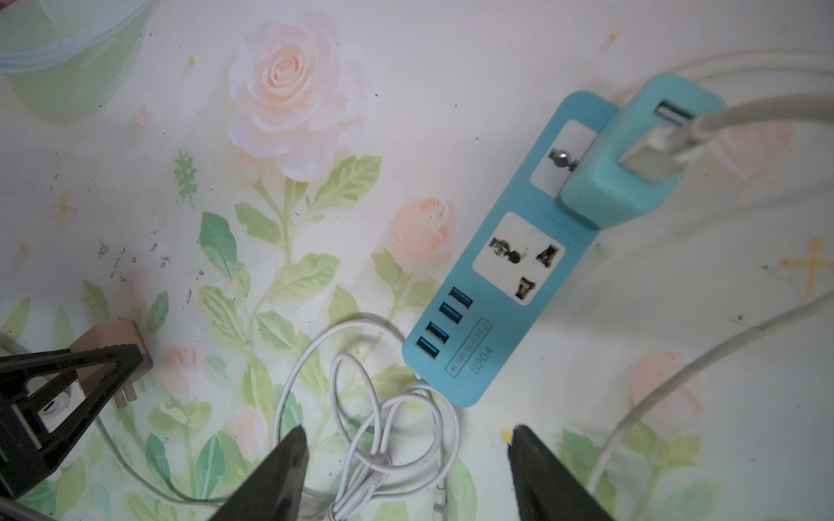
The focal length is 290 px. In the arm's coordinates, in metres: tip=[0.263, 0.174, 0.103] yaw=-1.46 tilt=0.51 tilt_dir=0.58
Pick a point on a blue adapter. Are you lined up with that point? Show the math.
Blue adapter: pixel (608, 177)
Going straight down, the gripper lands at: (441, 369)
Error right in the image ~ 0.065 m
Error up in the image ~ 0.082 m
Image right, in the arm's axes = (cos(yaw), sin(yaw)) = (cos(-1.46), sin(-1.46)) = (0.111, -0.994)
Image up, in the arm's axes = (-sin(yaw), cos(yaw)) = (0.994, 0.111)
Move = error right * image right + error up * image up = 0.065 * (0.111, -0.994) + 0.082 * (0.994, 0.111) = (0.089, -0.056) m
Target = tip + move = (0.263, 0.174) + (0.089, -0.056) = (0.352, 0.118) m
Distance to move = sqrt(0.089**2 + (-0.056)**2) = 0.105 m
Lined up (within 0.02 m)? 0.105 >= 0.02, so no
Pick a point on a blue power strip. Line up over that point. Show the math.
Blue power strip: pixel (496, 279)
Going straight down, the gripper lands at: (441, 369)
Error right in the image ~ 0.028 m
Error up in the image ~ 0.047 m
Image right, in the arm's axes = (cos(yaw), sin(yaw)) = (cos(-1.46), sin(-1.46)) = (0.111, -0.994)
Image up, in the arm's axes = (-sin(yaw), cos(yaw)) = (0.994, 0.111)
Move = error right * image right + error up * image up = 0.028 * (0.111, -0.994) + 0.047 * (0.994, 0.111) = (0.050, -0.023) m
Target = tip + move = (0.263, 0.174) + (0.050, -0.023) = (0.313, 0.151) m
Distance to move = sqrt(0.050**2 + (-0.023)**2) = 0.055 m
Lined up to begin with (within 0.02 m)? 0.055 >= 0.02, so no
